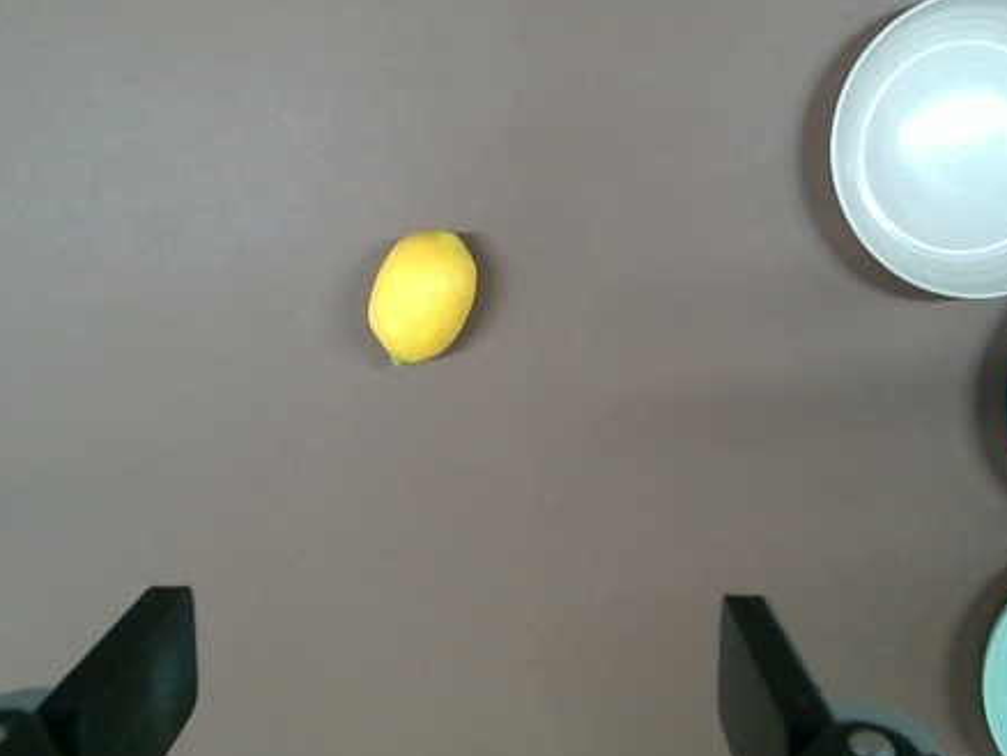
Figure out the length of the lemon. Reply in plain English. Approximately 88 millimeters.
How wide is the lemon from the gripper's point of view? Reply in plain English. Probably around 62 millimeters.
Depth of the lemon from the viewer? Reply in plain English. Approximately 547 millimeters.
How much is the distance from the dish at 985,113 to the lemon at 424,290? Reply in plain English. Close to 385 millimeters.
